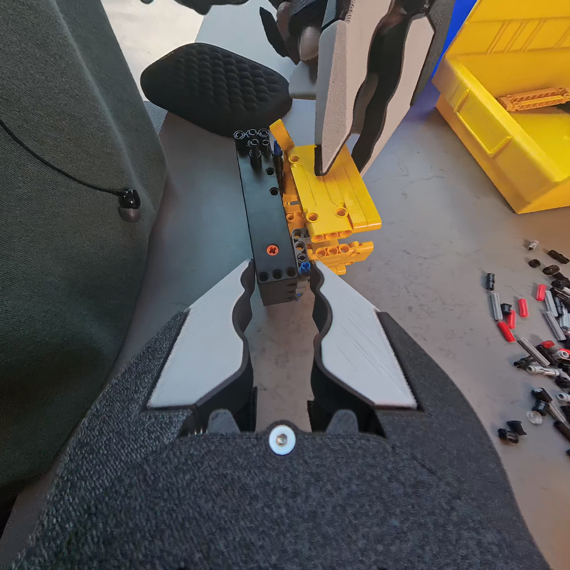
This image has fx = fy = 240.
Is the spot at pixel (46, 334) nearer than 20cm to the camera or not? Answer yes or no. yes
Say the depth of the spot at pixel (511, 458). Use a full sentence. The distance between the lens and the spot at pixel (511, 458) is 16cm.
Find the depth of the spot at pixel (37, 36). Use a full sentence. The distance between the lens and the spot at pixel (37, 36) is 12cm.
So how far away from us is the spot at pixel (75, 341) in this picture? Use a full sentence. The spot at pixel (75, 341) lies at roughly 14cm from the camera.
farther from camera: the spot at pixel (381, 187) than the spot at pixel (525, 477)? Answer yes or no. yes
